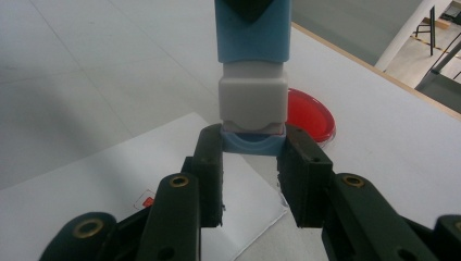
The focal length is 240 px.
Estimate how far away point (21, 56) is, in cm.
20.5
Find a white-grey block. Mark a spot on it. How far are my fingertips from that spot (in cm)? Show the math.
Where the fingertips would meet: at (248, 144), depth ~ 11.2 cm
White-grey block: at (252, 98), depth ~ 8.0 cm
Ahead = object depth - fingertip depth = 8.0 - 11.2 = -3.2 cm
Right of the fingertips ~ -0.1 cm
Down from the fingertips ~ -1.7 cm
Straight-line distance = sqrt(ahead**2 + right**2 + down**2) = sqrt((-3.2)**2 + (-0.1)**2 + (-1.7)**2) = 3.6 cm
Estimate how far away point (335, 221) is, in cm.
6.8
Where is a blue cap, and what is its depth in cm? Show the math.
Position in the image: (252, 143)
Opposite edges: (223, 140), (283, 142)
Apparent size = sqrt((283 - 223)**2 + (142 - 140)**2) = 60 px
Physical size ~ 2.3 cm
Depth = focal length * physical size / apparent size = 240 * 2.3 / 60 = 9.2 cm
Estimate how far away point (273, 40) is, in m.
0.071
